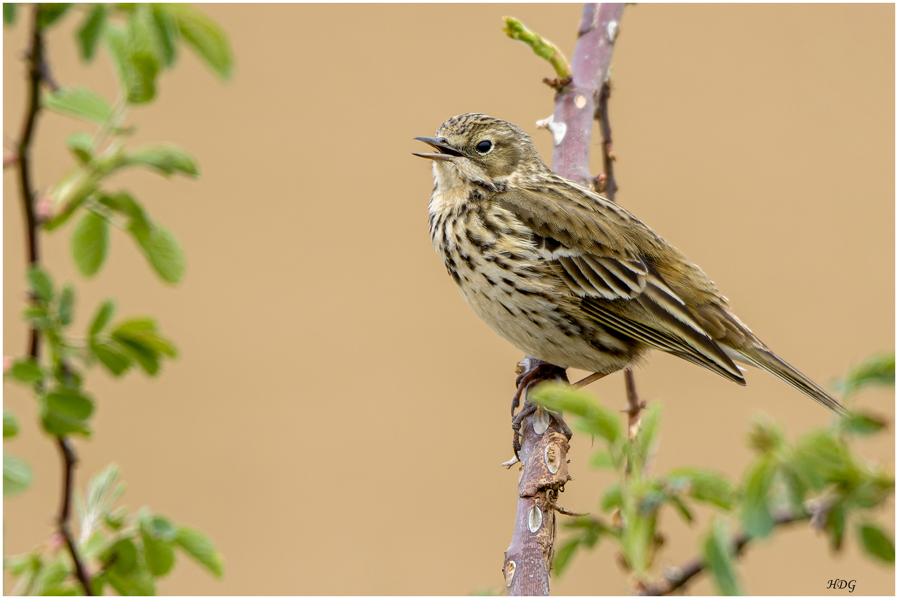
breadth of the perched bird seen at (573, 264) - 1.9 in
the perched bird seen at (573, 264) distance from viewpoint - 13.8 in
